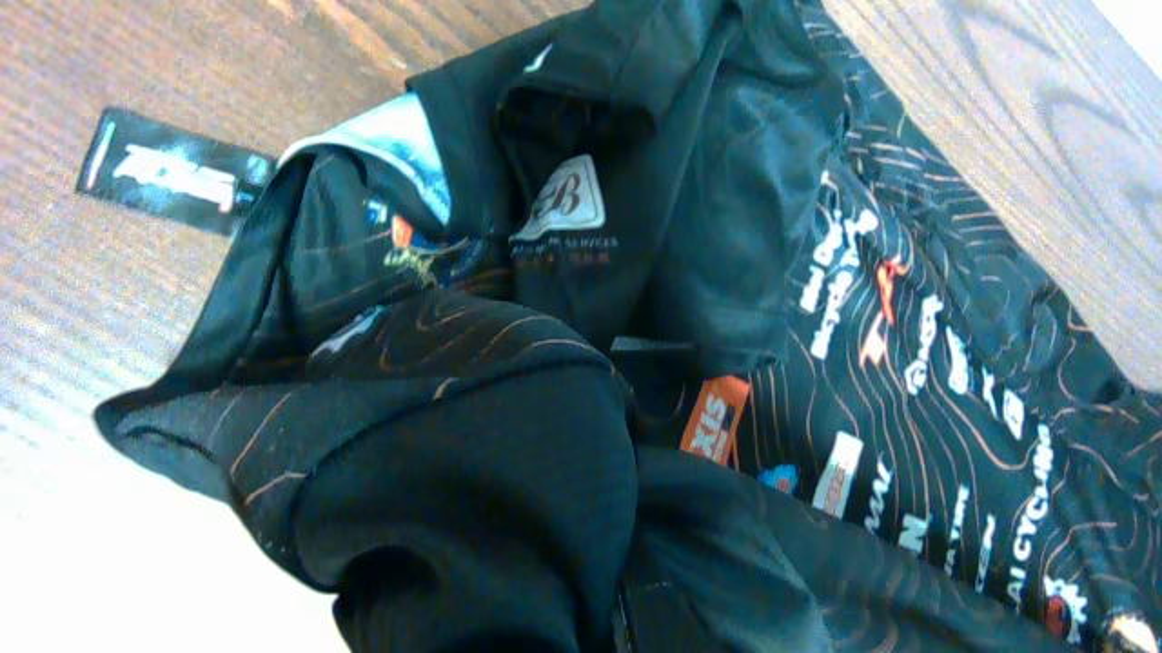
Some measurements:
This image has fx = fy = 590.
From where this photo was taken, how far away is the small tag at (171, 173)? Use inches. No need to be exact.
8 inches.
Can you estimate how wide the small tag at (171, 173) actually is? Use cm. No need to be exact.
3 centimeters.
